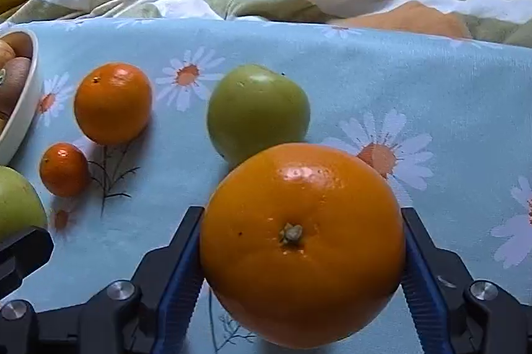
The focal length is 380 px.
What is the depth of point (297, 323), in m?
0.082
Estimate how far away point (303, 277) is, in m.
0.082
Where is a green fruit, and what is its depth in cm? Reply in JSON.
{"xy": [258, 109], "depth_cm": 18.0}
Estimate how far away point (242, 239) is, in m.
0.088
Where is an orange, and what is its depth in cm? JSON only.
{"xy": [303, 235], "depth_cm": 8.6}
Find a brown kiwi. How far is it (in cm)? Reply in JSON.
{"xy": [7, 87], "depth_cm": 26.1}
